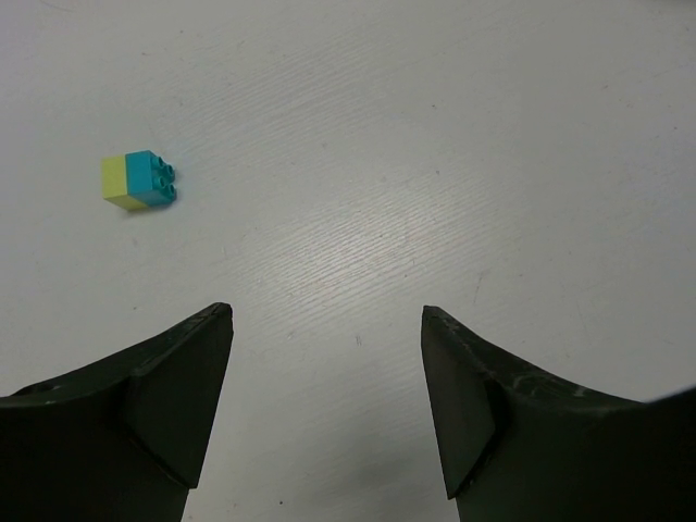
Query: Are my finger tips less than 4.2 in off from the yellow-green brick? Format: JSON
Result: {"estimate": false}
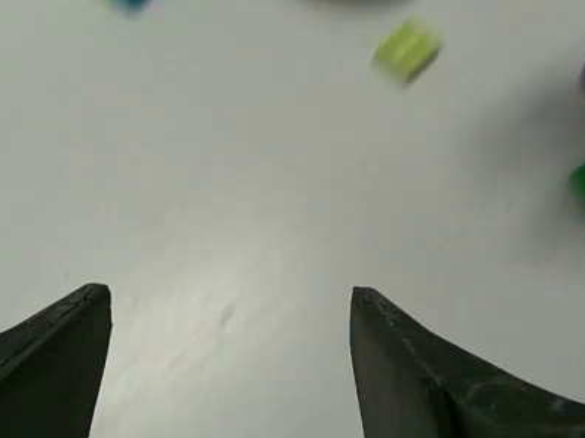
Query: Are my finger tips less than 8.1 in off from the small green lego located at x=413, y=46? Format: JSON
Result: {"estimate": false}
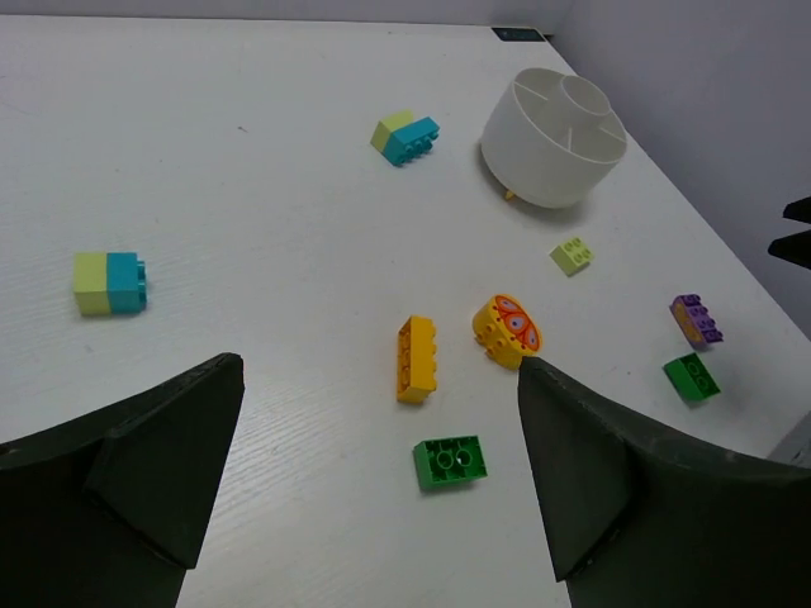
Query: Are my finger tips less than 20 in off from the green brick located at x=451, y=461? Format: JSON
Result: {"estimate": true}
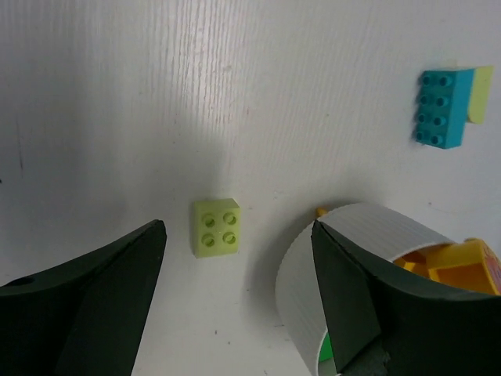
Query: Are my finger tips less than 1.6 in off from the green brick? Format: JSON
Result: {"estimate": false}
